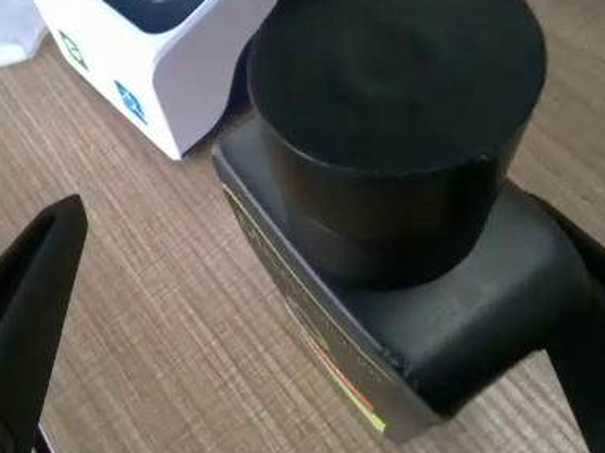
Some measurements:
[request] The point at column 345, row 433 further away than the point at column 63, row 190? True or false?
[reply] false
[request] Range to the point at column 152, row 125? Round it. Write numbers in words.
[reply] twenty centimetres
[request] Checking: how far is the point at column 258, row 284 from my camera right now? Round it. Write numbers in words.
[reply] nineteen centimetres
[request] Depth of the point at column 29, row 425 from the viewer? Round it. Write numbers in words.
[reply] eight centimetres
[request] What depth would a depth sensor at the camera report for the point at column 174, row 310? Round it. Write numbers in words.
[reply] nineteen centimetres
[request] what is distance of the point at column 332, row 308 to the camera
Round it. Write numbers in words.
[reply] nine centimetres
[request] What's the straight distance from the point at column 332, row 308 over to the point at column 152, row 125? Round it. Write numbers in words.
[reply] fourteen centimetres
